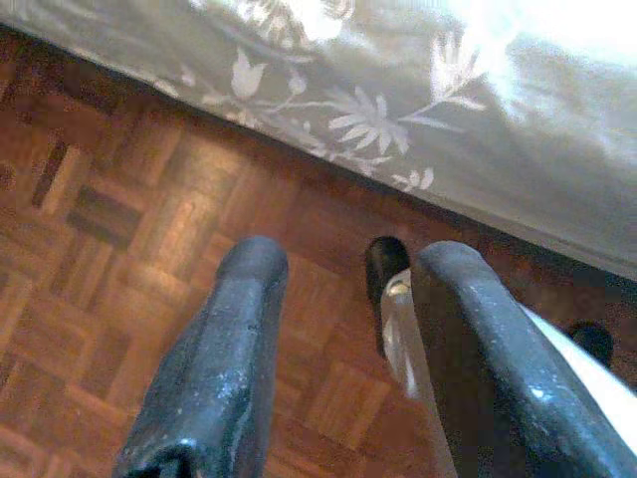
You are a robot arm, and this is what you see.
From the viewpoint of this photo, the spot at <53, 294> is 67.8 centimetres away.
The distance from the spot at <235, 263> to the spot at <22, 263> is 76.3 centimetres.
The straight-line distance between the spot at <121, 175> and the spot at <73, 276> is 19.2 centimetres.
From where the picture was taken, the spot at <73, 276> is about 67.8 centimetres away.
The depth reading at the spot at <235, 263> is 8.4 centimetres.
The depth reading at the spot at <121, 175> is 66.3 centimetres.
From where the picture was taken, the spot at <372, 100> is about 30.7 centimetres away.
